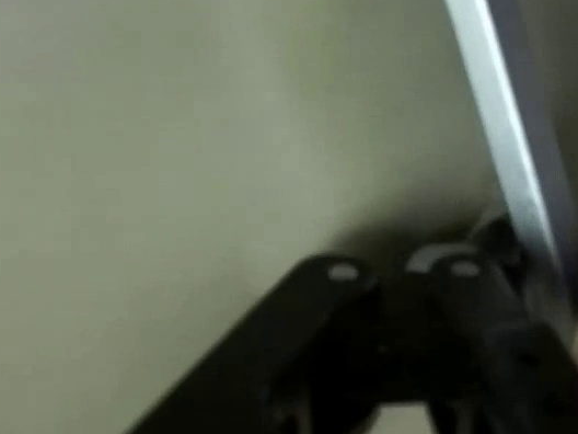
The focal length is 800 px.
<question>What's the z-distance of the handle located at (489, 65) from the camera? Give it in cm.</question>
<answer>around 12.9 cm</answer>
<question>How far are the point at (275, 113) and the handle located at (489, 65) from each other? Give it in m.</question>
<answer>around 0.039 m</answer>
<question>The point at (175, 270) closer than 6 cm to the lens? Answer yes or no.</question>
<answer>no</answer>
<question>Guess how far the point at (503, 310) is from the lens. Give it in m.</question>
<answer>around 0.113 m</answer>
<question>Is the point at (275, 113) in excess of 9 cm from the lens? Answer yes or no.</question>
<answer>yes</answer>
